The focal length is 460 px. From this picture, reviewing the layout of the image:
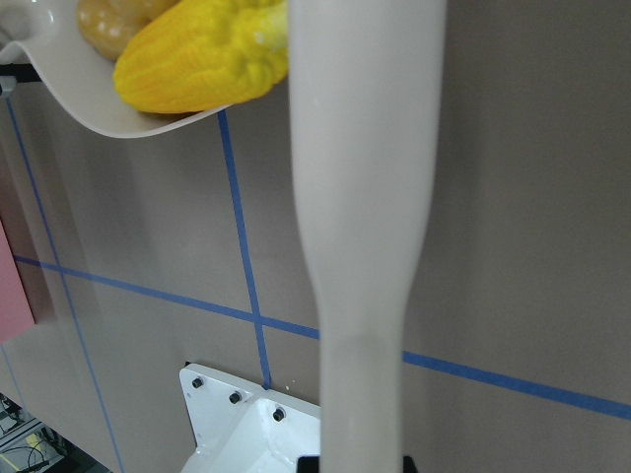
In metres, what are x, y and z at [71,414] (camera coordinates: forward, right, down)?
(0.858, -0.463, 0.339)

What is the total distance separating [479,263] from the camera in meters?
0.296

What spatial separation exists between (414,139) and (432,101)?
0.012 meters

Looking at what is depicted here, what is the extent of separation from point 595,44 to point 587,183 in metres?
0.070

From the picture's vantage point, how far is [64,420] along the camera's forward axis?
89.9 cm

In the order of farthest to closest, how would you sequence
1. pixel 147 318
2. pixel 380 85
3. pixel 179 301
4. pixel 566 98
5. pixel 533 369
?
pixel 147 318 > pixel 179 301 > pixel 533 369 > pixel 566 98 > pixel 380 85

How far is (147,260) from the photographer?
20.79 inches

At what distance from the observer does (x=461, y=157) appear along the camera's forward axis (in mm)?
280

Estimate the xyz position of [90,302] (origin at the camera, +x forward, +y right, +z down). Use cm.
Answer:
(65.2, -32.4, 9.6)

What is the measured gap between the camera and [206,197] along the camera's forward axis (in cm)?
42.9

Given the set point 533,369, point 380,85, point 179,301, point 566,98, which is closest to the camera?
point 380,85

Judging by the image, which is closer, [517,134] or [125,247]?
[517,134]

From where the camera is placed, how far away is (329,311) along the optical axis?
129 millimetres

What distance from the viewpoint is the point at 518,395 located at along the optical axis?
30.9cm

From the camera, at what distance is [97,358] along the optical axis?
0.703 m

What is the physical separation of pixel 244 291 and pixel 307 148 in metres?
0.334

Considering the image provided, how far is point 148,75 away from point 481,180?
202 mm

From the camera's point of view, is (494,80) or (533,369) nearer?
(494,80)

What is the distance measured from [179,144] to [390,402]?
360mm

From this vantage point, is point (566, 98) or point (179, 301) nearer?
point (566, 98)

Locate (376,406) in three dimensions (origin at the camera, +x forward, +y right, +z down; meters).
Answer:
(0.121, 0.016, 0.046)

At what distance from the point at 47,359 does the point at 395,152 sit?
91.4 centimetres

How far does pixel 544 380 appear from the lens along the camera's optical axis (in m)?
0.295
